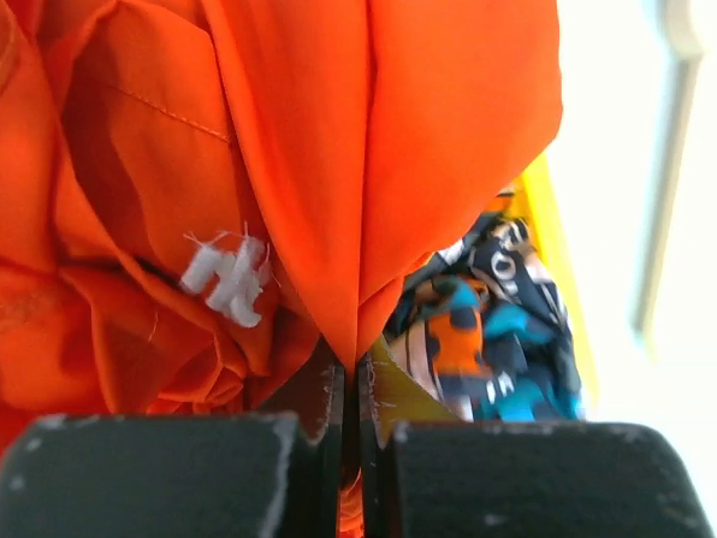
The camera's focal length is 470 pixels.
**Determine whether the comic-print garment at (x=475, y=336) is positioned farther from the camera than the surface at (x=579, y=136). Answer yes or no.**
No.

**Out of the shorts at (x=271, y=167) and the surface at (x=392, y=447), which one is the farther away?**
shorts at (x=271, y=167)

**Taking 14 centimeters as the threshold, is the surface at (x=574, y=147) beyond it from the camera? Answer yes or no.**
Yes.

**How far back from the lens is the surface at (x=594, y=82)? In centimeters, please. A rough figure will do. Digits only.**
24

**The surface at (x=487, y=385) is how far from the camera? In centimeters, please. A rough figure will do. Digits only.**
18

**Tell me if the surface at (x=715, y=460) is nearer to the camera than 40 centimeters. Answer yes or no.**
Yes.

